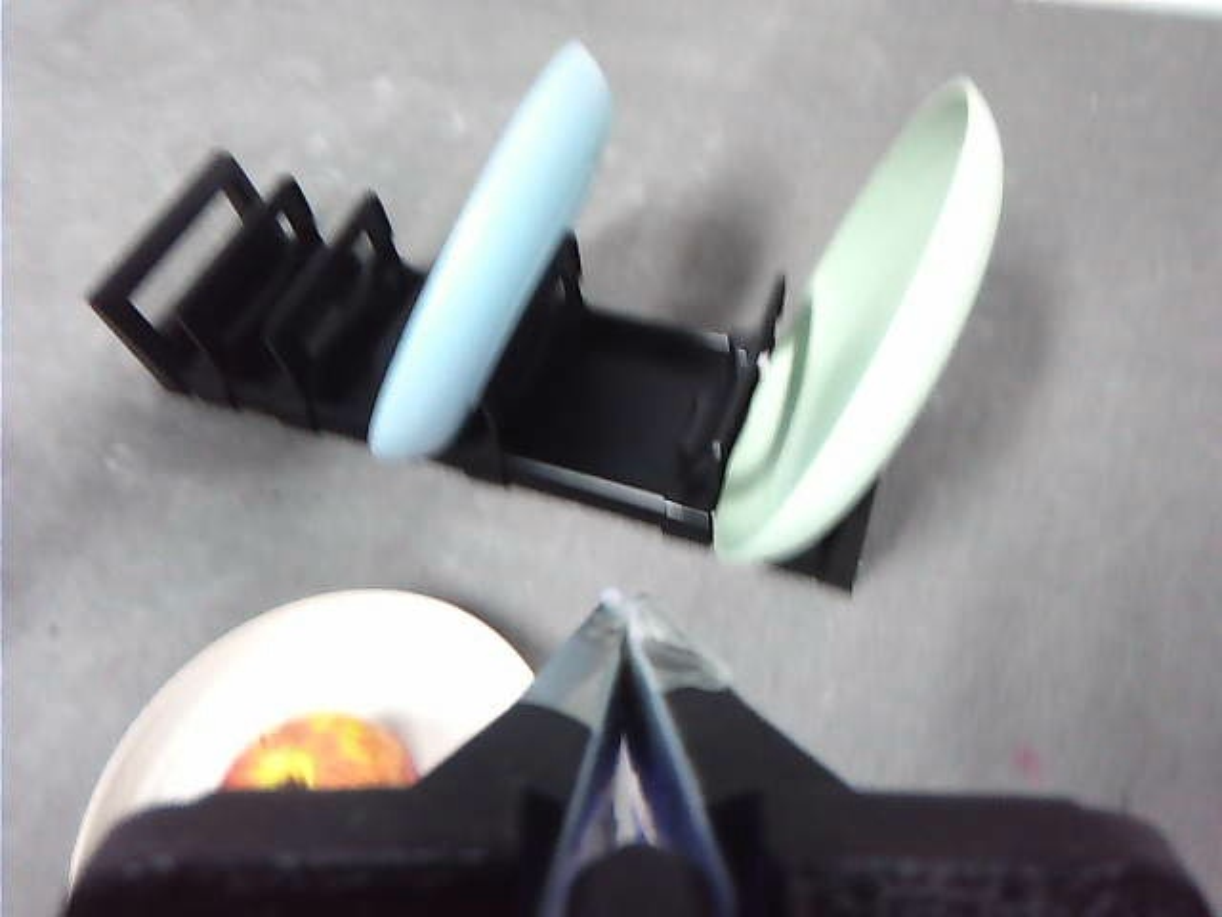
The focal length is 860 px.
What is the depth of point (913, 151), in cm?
36.2
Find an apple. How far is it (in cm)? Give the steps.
Position in the image: (319, 753)
Edge pixels: (243, 751), (409, 751)
Size in pixels = 409 - 243 = 166 px
Physical size ≈ 6.0 cm
Depth = focal length × physical size / size in pixels = 860 × 6.0 / 166 = 31.1 cm
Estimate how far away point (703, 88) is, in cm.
59.5
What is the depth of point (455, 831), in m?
0.05
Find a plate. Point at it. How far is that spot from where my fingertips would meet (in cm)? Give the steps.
Where the fingertips would meet: at (625, 622), depth ≈ 13.4 cm
Plate: at (289, 667), depth ≈ 39.2 cm
Ahead = object depth - fingertip depth = 39.2 - 13.4 = 25.8 cm
Right of the fingertips ≈ -15.2 cm
Down from the fingertips ≈ 7.0 cm
Straight-line distance = √(ahead² + right² + down²) = √(25.8² + (-15.2)² + 7.0²) = 30.8 cm
